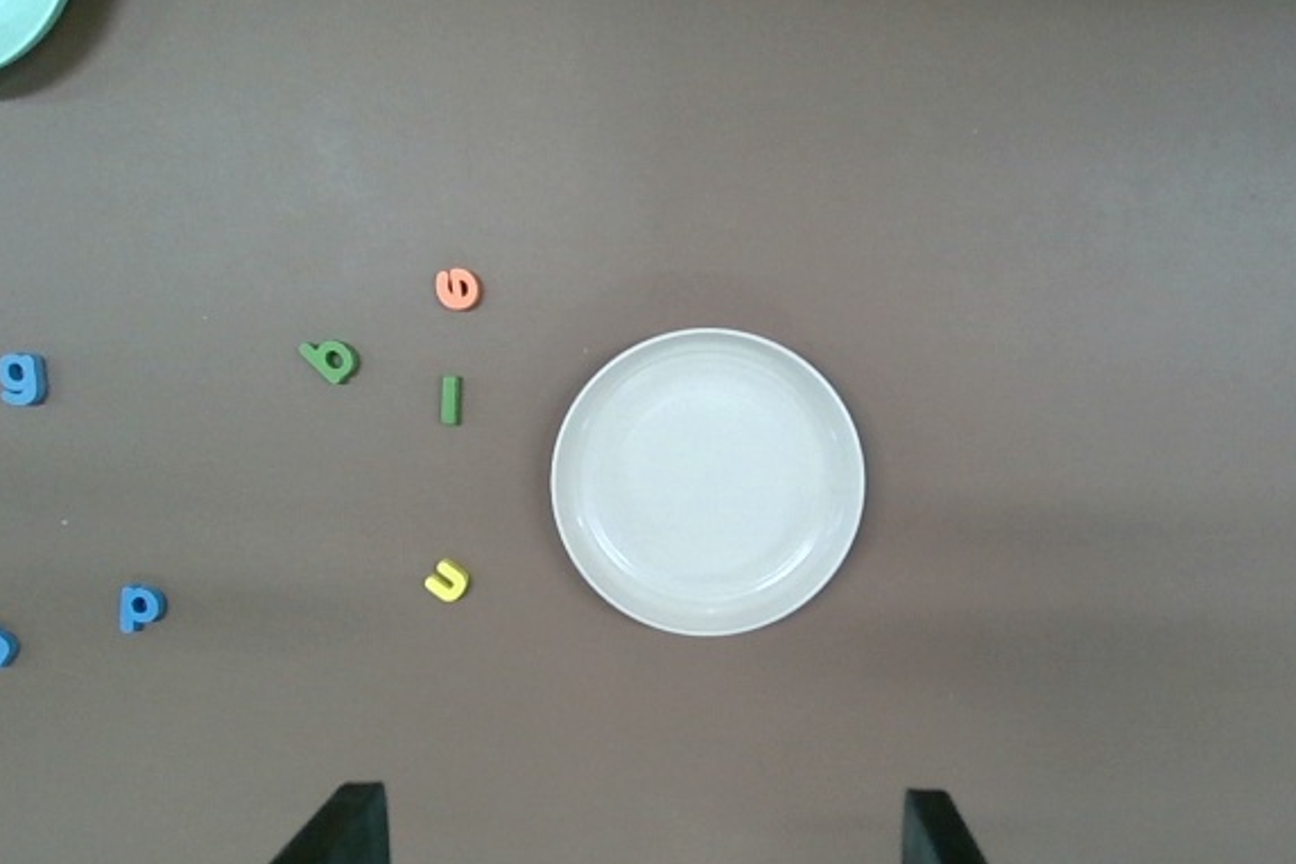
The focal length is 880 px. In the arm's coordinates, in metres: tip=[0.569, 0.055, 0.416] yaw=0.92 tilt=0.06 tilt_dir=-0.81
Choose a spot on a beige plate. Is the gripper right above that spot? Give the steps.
Beige plate: at (706, 482)
Going straight down, the gripper lands at: (694, 470)
Gap right in the image ≈ 0.008 m
Gap up in the image ≈ -0.008 m
Image right, in the arm's axes = (cos(yaw), sin(yaw)) = (cos(0.92), sin(0.92)) = (0.606, 0.796)
Image up, in the arm's axes = (-sin(yaw), cos(yaw)) = (-0.796, 0.606)
Move = gap right · image right + gap up · image up = 0.008 · (0.606, 0.796) + (-0.008) · (-0.796, 0.606) = (0.011, 0.002) m
New position = tip + move = (0.569, 0.055) + (0.011, 0.002) = (0.580, 0.057) m
Length of the move = √(0.011² + 0.002²) = 0.011 m
Lined up (within 0.02 m)? 0.011 < 0.02, so yes
